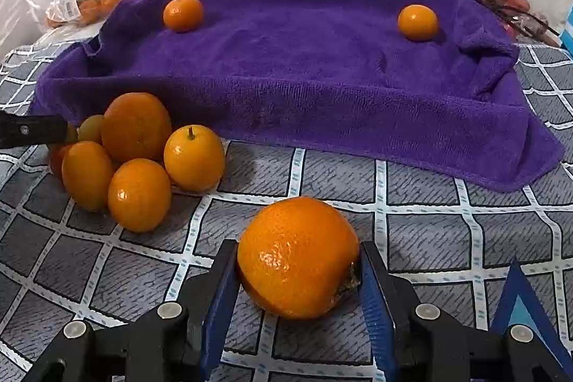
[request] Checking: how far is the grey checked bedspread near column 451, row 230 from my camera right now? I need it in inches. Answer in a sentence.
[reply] The estimated depth of the grey checked bedspread near column 451, row 230 from the camera is 5.1 in.
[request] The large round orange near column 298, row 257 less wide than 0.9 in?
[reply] No.
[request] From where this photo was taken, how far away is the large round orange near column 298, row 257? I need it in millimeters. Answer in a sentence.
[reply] Relative to the camera, the large round orange near column 298, row 257 sits at a depth of 96 mm.
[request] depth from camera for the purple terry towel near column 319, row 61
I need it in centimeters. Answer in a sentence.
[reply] The estimated depth of the purple terry towel near column 319, row 61 from the camera is 23.0 cm.
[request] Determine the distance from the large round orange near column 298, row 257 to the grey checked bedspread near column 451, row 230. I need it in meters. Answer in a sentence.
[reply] A straight line from the large round orange near column 298, row 257 to the grey checked bedspread near column 451, row 230 would be 0.075 m long.
